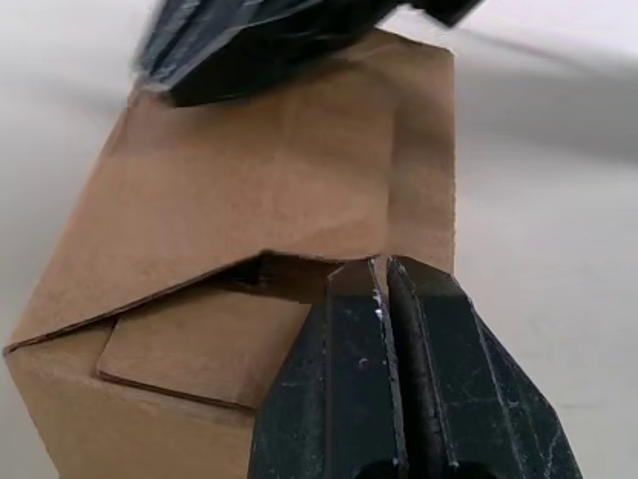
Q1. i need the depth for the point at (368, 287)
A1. About 8.0 cm

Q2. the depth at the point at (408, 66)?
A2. About 14.0 cm

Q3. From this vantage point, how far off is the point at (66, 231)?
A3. About 10.1 cm

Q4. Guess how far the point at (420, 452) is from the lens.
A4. About 6.2 cm

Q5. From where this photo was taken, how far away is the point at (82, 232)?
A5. About 10.0 cm

